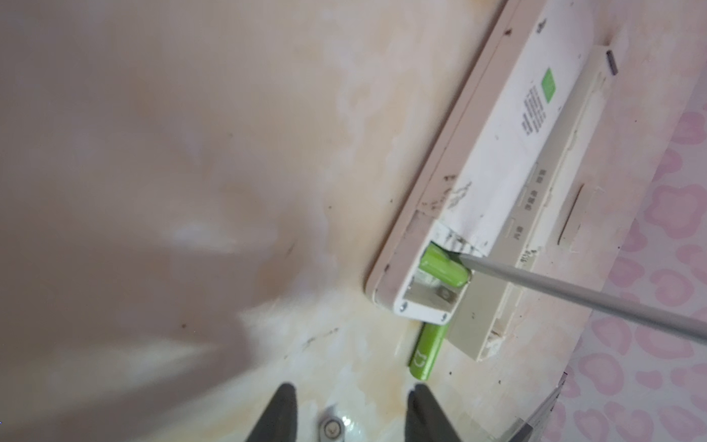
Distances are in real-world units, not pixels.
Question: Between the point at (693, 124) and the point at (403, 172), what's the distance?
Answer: about 74.8 centimeters

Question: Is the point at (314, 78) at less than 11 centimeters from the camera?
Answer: yep

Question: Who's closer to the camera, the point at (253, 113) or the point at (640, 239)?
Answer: the point at (253, 113)

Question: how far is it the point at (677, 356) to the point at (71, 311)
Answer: about 83.3 centimeters

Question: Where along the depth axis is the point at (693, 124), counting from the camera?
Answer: about 58.2 centimeters

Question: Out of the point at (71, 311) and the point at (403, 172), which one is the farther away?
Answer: the point at (403, 172)

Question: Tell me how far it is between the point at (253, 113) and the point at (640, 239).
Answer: about 78.4 centimeters

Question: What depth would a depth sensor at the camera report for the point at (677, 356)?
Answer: about 59.4 centimeters

